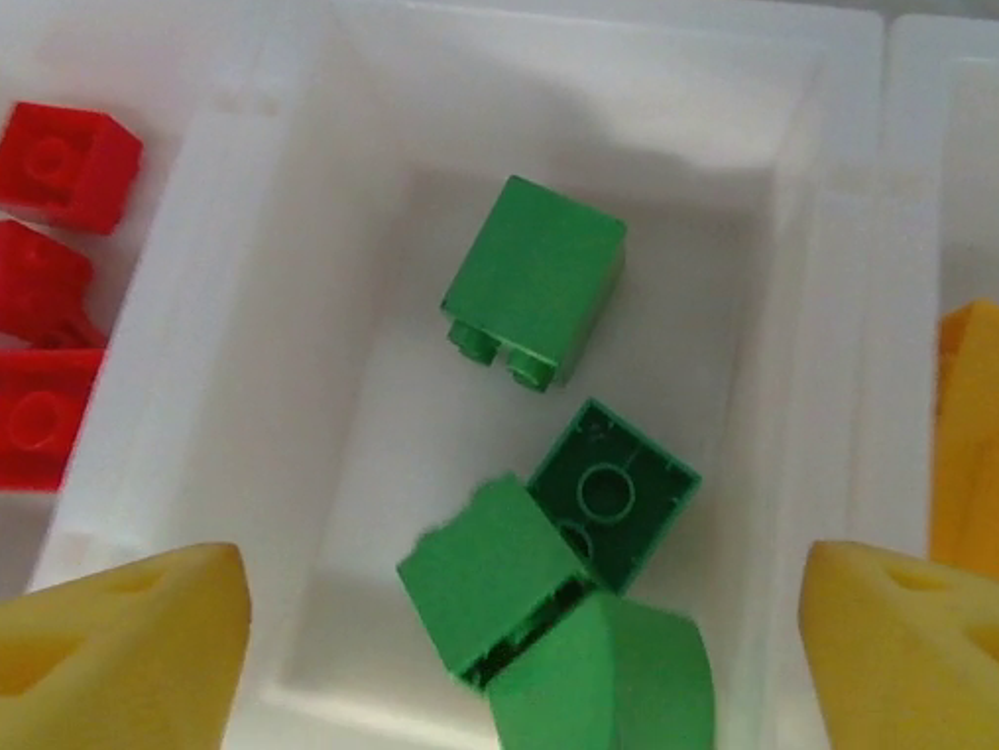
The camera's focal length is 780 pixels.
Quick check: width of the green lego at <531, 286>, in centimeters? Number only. 3.4
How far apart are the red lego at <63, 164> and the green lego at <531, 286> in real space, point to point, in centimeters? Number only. 14.3
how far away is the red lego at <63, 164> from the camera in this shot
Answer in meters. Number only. 0.220
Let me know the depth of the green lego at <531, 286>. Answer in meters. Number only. 0.182
